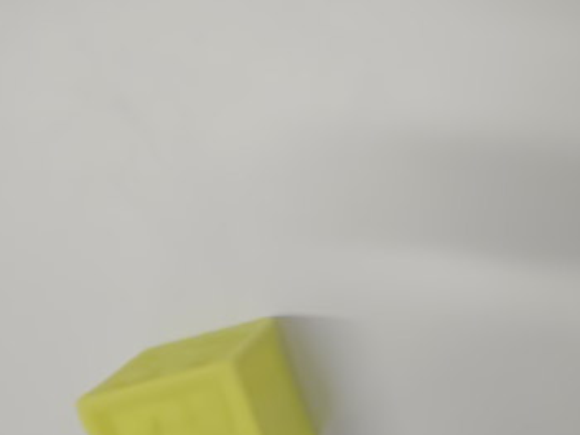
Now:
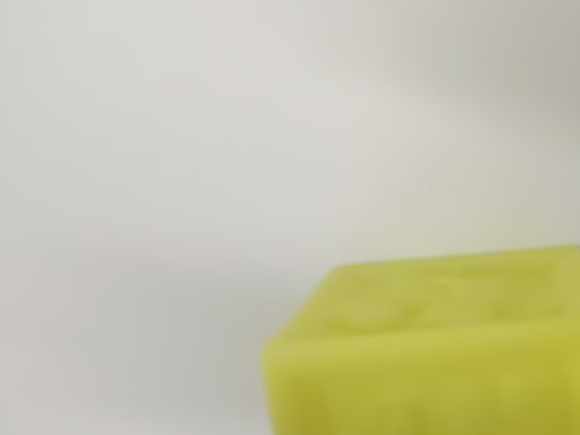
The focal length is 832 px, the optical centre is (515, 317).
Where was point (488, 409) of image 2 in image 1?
[189, 411]
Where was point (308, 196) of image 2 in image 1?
[123, 316]
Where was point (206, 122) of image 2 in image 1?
[62, 287]
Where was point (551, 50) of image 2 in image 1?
[230, 219]
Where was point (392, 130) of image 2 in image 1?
[159, 274]
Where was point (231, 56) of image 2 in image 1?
[67, 252]
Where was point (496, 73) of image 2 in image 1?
[205, 236]
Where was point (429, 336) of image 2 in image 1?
[154, 382]
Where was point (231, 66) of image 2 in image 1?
[68, 257]
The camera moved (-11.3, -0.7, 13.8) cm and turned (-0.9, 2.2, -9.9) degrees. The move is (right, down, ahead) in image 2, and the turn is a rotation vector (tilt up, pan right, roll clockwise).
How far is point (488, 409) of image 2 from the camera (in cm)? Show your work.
Match in image 1: (189, 411)
Lens distortion: small
Corrected for the turn = (189, 411) rotated by (0.9, -2.2, 9.9) degrees = (142, 338)
Disparity in x = 142 - 488 = -346 px
Pixels from centre = 142 - 515 = -373 px
Depth = (focal length × move right - pixels from centre × move ahead) / disparity = (832 × (-11.3) - (-373) × 13.8) / (-346) = (-9401.6 - (-5147.4)) / (-346) = -4254.2 / (-346) = 12.3 cm
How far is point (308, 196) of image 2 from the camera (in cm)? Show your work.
Match in image 1: (123, 316)
Lens distortion: small
Corrected for the turn = (123, 316) rotated by (0.9, -2.2, 9.9) degrees = (90, 231)
Disparity in x = 90 - 308 = -218 px
Pixels from centre = 90 - 515 = -425 px
Depth = (focal length × move right - pixels from centre × move ahead) / disparity = (832 × (-11.3) - (-425) × 13.8) / (-218) = (-9401.6 - (-5865)) / (-218) = -3536.6 / (-218) = 16.2 cm
